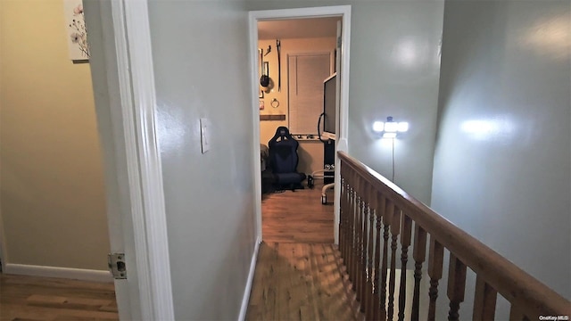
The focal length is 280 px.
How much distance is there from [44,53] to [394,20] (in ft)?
8.99

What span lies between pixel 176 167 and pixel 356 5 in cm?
240

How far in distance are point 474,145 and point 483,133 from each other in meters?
0.14

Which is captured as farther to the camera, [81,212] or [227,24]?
[81,212]

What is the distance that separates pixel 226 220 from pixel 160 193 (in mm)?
777

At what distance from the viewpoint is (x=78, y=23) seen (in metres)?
1.83

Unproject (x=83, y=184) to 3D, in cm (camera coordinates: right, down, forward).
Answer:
(-145, 17, 202)

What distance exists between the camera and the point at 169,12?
771 millimetres

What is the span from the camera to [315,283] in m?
2.17

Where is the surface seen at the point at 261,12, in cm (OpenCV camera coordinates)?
(-21, -133, 252)

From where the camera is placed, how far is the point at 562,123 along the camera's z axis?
157 cm

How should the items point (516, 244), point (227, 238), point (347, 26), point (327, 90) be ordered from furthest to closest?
1. point (327, 90)
2. point (347, 26)
3. point (516, 244)
4. point (227, 238)

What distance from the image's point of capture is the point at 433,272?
92 cm

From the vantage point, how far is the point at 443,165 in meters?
2.63

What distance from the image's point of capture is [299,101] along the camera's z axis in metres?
5.08

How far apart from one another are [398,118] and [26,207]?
10.4ft

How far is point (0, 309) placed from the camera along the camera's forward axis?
71.9 inches

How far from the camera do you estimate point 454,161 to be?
255cm

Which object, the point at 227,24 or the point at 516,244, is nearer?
the point at 227,24

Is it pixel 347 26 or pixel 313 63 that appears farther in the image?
pixel 313 63

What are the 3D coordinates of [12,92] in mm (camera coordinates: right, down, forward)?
(-1919, -481, 1980)

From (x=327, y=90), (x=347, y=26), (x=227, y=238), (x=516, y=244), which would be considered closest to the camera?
(x=227, y=238)

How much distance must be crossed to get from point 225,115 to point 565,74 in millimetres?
1882
